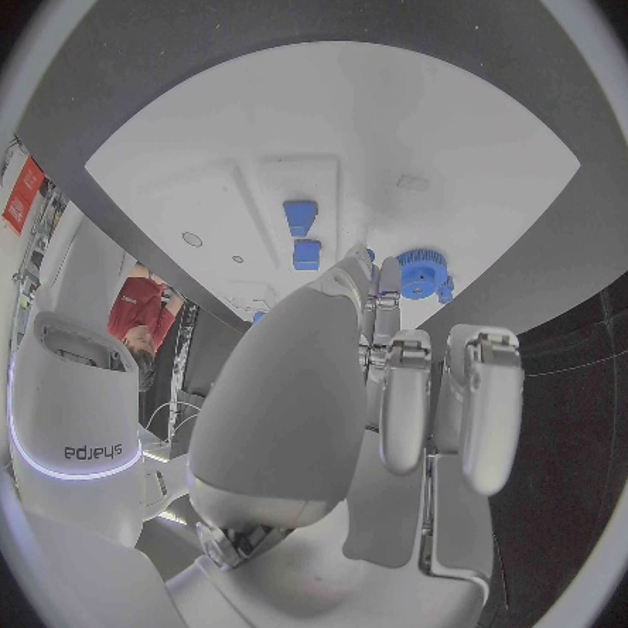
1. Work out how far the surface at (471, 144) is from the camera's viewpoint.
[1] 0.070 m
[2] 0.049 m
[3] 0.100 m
1
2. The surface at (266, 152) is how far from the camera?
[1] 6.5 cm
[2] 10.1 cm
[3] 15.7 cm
2
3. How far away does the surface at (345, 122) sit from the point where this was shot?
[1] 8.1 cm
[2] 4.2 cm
1
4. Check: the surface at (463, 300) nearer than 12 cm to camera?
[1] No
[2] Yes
1
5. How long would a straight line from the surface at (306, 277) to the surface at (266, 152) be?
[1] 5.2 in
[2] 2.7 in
1
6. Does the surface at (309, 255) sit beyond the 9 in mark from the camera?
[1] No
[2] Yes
1
